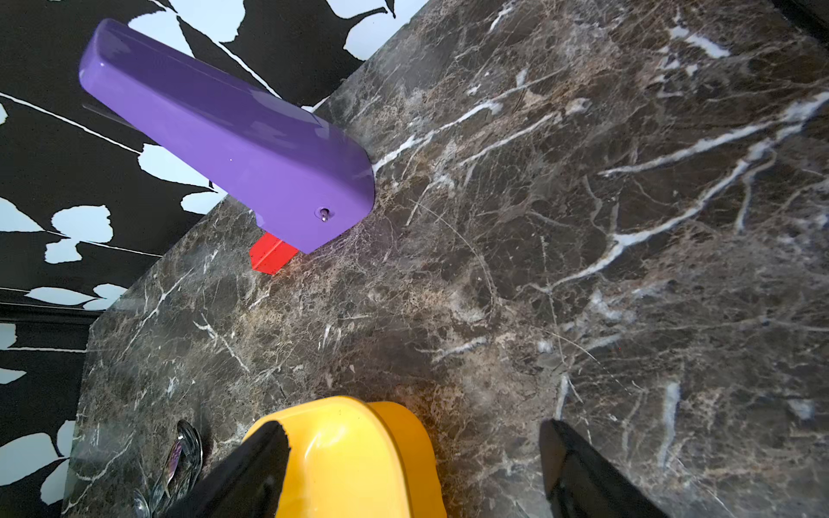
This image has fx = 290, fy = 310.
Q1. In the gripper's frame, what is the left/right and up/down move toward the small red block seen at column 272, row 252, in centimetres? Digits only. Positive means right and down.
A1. [-16.1, 4.9]

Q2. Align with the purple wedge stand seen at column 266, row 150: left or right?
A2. left

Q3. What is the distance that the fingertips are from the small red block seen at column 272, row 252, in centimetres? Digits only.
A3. 29.5

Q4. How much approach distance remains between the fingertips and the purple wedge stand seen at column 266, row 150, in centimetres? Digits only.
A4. 17.3

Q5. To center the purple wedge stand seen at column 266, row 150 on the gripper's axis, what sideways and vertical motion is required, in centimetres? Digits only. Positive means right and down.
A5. [-11.3, -6.3]

